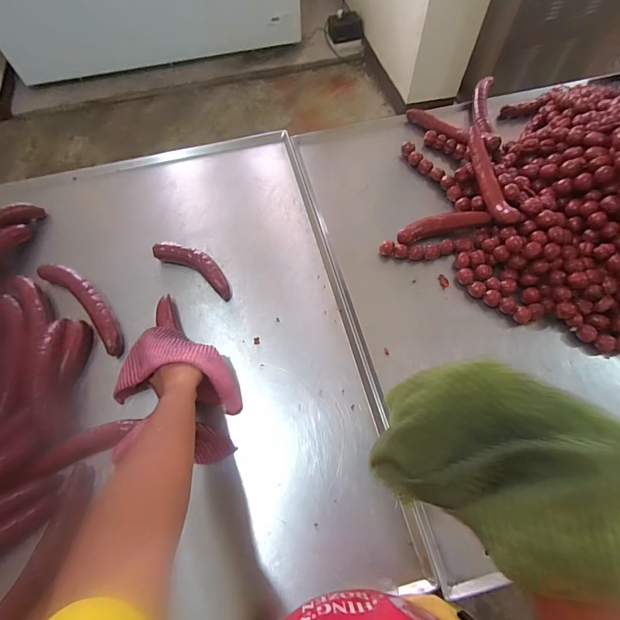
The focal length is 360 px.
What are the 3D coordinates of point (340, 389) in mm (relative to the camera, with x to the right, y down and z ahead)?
(59, 155, 698)

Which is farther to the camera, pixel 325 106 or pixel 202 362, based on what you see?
pixel 325 106

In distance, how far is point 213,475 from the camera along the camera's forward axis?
2.068 feet

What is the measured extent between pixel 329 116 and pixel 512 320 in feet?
6.418

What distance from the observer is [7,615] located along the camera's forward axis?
557mm

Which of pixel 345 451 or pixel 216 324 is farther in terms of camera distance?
pixel 216 324

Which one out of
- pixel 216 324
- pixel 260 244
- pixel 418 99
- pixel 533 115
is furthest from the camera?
pixel 418 99

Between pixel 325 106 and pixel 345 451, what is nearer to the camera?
pixel 345 451

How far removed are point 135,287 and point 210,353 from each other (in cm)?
31.8

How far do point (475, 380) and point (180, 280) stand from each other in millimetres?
691

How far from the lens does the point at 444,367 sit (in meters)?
0.354

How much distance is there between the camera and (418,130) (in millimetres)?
1036

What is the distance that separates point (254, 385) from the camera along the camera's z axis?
0.719 meters

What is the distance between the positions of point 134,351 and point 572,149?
3.480ft

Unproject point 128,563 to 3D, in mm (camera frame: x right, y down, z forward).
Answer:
(-186, 260, 368)

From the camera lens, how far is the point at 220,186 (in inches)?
38.68

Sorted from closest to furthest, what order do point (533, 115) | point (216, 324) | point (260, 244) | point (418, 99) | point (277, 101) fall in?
point (216, 324) → point (260, 244) → point (533, 115) → point (418, 99) → point (277, 101)

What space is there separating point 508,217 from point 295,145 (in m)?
0.583

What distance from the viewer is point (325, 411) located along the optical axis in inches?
26.85

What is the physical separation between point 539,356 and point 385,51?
2.405 meters

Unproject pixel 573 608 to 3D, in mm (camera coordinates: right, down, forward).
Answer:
(220, 250, 300)

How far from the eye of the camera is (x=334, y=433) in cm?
66.3

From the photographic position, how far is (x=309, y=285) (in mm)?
806
